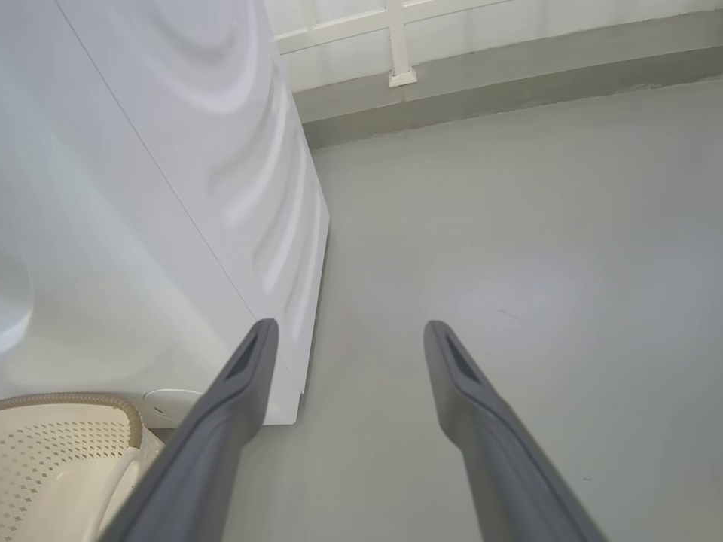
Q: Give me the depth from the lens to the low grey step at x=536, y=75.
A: ~90.4 centimetres
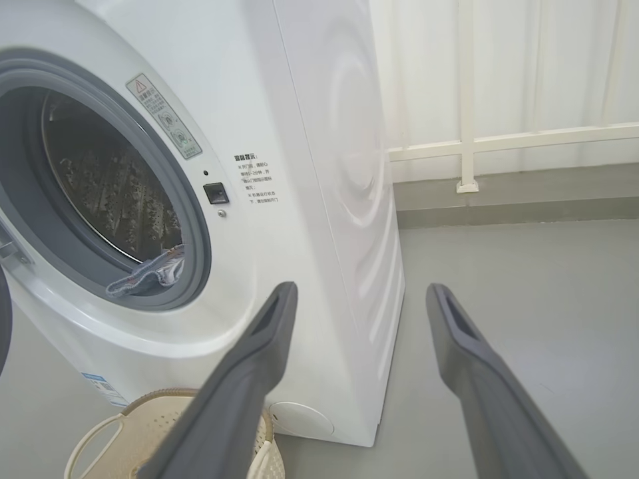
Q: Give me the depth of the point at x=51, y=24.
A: ~32.2 centimetres
